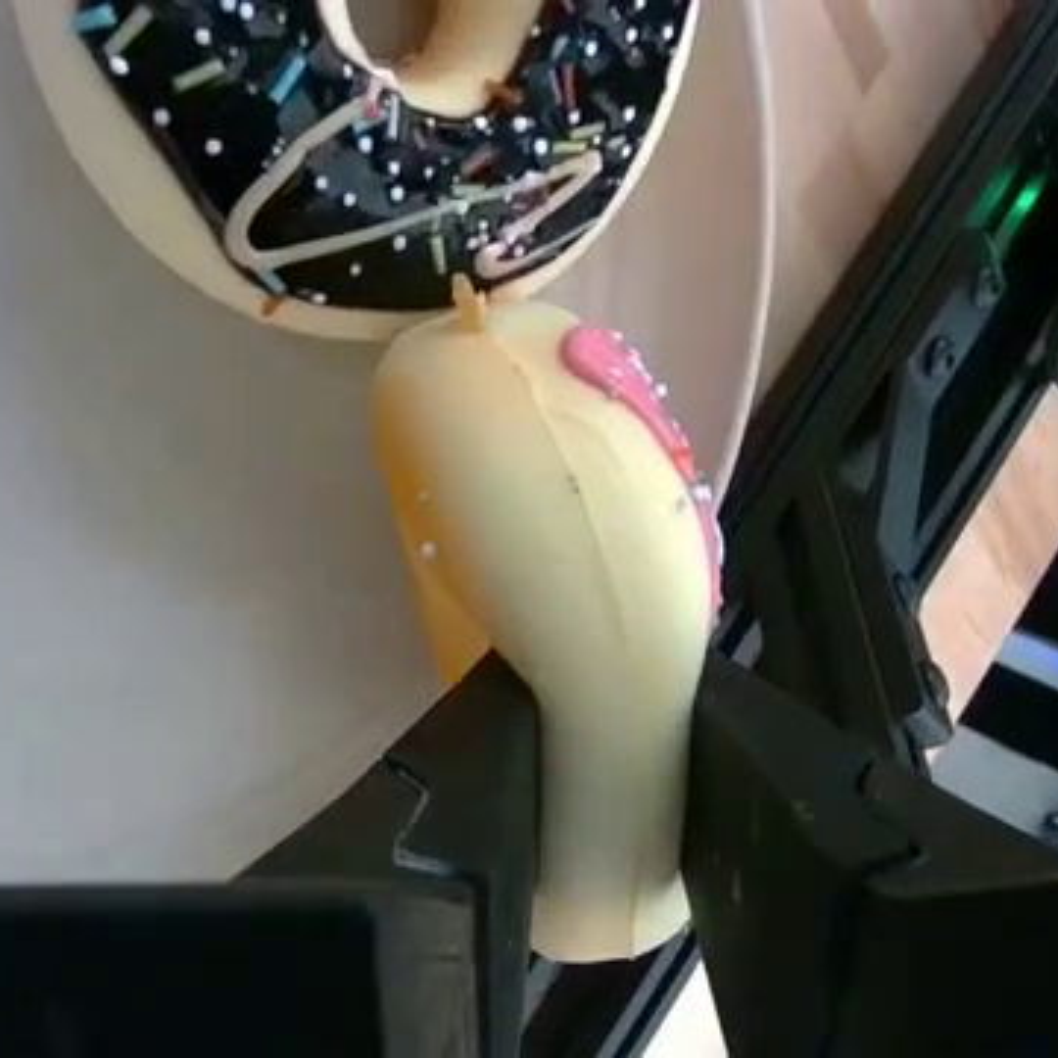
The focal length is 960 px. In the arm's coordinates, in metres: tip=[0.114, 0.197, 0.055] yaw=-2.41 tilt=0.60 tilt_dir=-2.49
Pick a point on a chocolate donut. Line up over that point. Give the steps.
Chocolate donut: at (371, 195)
Spot straight below the gripper: (388, 524)
Offset right in the image ≈ -0.010 m
Offset up in the image ≈ 0.052 m
Image right, in the arm's axes = (cos(yaw), sin(yaw)) = (cos(-2.41), sin(-2.41)) = (-0.744, -0.668)
Image up, in the arm's axes = (-sin(yaw), cos(yaw)) = (0.668, -0.744)
Move = offset right * image right + offset up * image up = -0.010 * (-0.744, -0.668) + 0.052 * (0.668, -0.744) = (0.042, -0.032) m
New position = tip + move = (0.114, 0.197) + (0.042, -0.032) = (0.156, 0.165) m
Distance to move = sqrt(0.042^2 + (-0.032)^2) = 0.053 m
Lined up before moving (within 0.02 m)? 0.053 >= 0.02, so no
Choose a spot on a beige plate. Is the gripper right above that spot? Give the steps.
Beige plate: at (7, 636)
Spot straight below the gripper: (388, 524)
Offset right in the image ≈ -0.056 m
Offset up in the image ≈ -0.002 m
Image right, in the arm's axes = (cos(yaw), sin(yaw)) = (cos(-2.41), sin(-2.41)) = (-0.744, -0.668)
Image up, in the arm's axes = (-sin(yaw), cos(yaw)) = (0.668, -0.744)
Move = offset right * image right + offset up * image up = -0.056 * (-0.744, -0.668) + (-0.002) * (0.668, -0.744) = (0.040, 0.039) m
New position = tip + move = (0.114, 0.197) + (0.040, 0.039) = (0.154, 0.236) m
Distance to move = sqrt(0.040^2 + 0.039^2) = 0.056 m
Lined up (within 0.02 m)? 0.056 >= 0.02, so no
